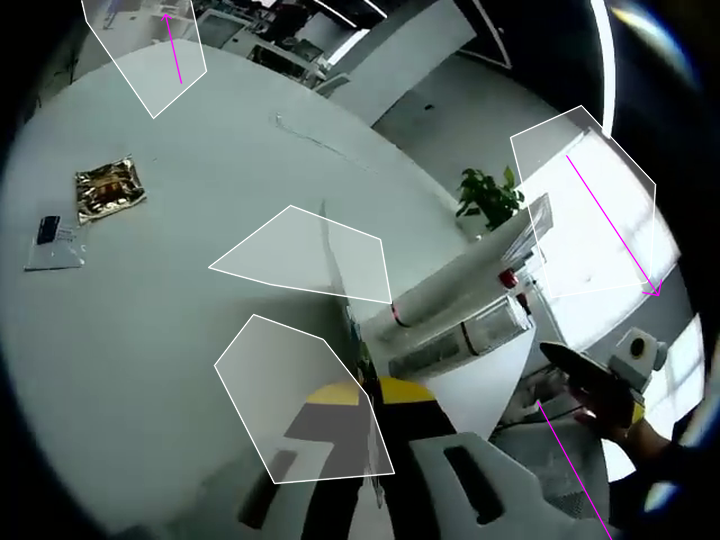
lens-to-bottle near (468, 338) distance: 15 cm
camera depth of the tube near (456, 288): 17 cm
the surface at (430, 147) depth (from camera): 284 cm
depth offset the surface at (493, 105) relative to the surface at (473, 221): 130 cm
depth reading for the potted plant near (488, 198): 87 cm
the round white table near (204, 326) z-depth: 12 cm
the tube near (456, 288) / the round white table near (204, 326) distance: 18 cm
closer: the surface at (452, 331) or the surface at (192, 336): The surface at (192, 336)
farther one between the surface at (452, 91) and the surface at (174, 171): The surface at (452, 91)
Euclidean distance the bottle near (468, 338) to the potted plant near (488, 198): 91 cm
